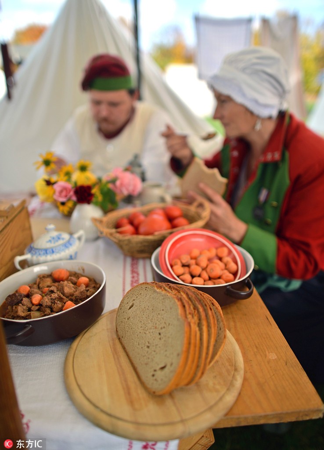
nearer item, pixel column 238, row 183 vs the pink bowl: The pink bowl
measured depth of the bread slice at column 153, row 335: 65.5 centimetres
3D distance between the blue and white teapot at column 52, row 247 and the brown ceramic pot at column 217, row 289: 38.5 centimetres
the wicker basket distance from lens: 94.6 centimetres
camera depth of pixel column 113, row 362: 66.5 centimetres
